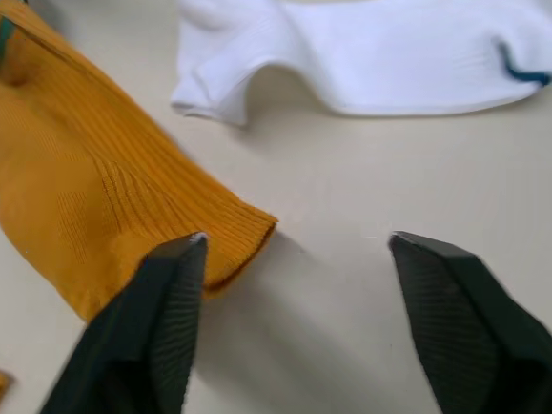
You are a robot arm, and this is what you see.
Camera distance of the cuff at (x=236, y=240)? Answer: 5.3 inches, roughly.
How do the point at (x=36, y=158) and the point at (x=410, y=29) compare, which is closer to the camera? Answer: Looks like the point at (x=36, y=158).
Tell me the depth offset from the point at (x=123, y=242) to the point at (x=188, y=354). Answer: Something like -2.0 inches.
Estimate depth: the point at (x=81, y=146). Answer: 5.8 inches from the camera.
